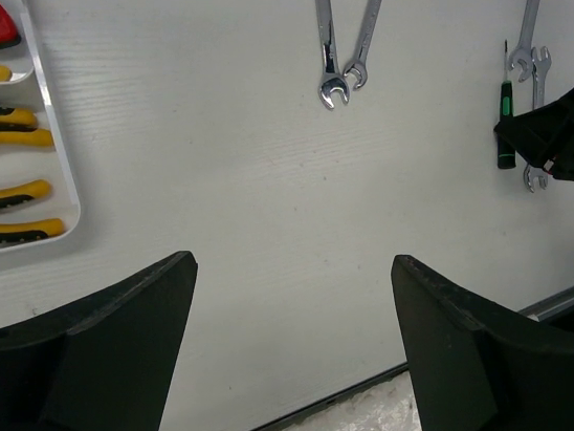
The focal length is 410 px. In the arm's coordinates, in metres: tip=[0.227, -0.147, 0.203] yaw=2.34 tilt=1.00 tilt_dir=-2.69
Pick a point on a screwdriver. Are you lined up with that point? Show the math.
Screwdriver: pixel (505, 151)
Where the gripper would land if lowered vertically: (197, 245)
Error right in the image ≈ 0.323 m
Error up in the image ≈ 0.098 m
Image right, in the arm's axes = (cos(yaw), sin(yaw)) = (cos(2.34), sin(2.34)) = (-0.696, 0.718)
Image up, in the arm's axes = (-sin(yaw), cos(yaw)) = (-0.718, -0.696)
Move = error right × image right + error up × image up = 0.323 × (-0.696, 0.718) + 0.098 × (-0.718, -0.696) = (-0.295, 0.164) m
Goal = tip + move = (0.227, -0.147) + (-0.295, 0.164) = (-0.068, 0.017) m
Length of the move = √((-0.295)² + 0.164²) = 0.338 m
Lined up (within 0.02 m)? 0.338 ≥ 0.02, so no
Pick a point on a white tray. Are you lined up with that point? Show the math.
White tray: pixel (4, 167)
Where the gripper would land if lowered vertically: (197, 245)
Error right in the image ≈ -0.125 m
Error up in the image ≈ 0.052 m
Image right, in the arm's axes = (cos(yaw), sin(yaw)) = (cos(2.34), sin(2.34)) = (-0.696, 0.718)
Image up, in the arm's axes = (-sin(yaw), cos(yaw)) = (-0.718, -0.696)
Move = error right × image right + error up × image up = -0.125 × (-0.696, 0.718) + 0.052 × (-0.718, -0.696) = (0.050, -0.126) m
Goal = tip + move = (0.227, -0.147) + (0.050, -0.126) = (0.277, -0.273) m
Length of the move = √(0.050² + (-0.126)²) = 0.136 m
Lined up (within 0.02 m)? 0.136 ≥ 0.02, so no
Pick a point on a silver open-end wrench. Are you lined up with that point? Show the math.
Silver open-end wrench: pixel (521, 56)
Where the gripper would land if lowered vertically: (197, 245)
Error right in the image ≈ 0.351 m
Error up in the image ≈ 0.210 m
Image right, in the arm's axes = (cos(yaw), sin(yaw)) = (cos(2.34), sin(2.34)) = (-0.696, 0.718)
Image up, in the arm's axes = (-sin(yaw), cos(yaw)) = (-0.718, -0.696)
Move = error right × image right + error up × image up = 0.351 × (-0.696, 0.718) + 0.210 × (-0.718, -0.696) = (-0.395, 0.106) m
Goal = tip + move = (0.227, -0.147) + (-0.395, 0.106) = (-0.168, -0.041) m
Length of the move = √((-0.395)² + 0.106²) = 0.409 m
Lined up (within 0.02 m)? 0.409 ≥ 0.02, so no
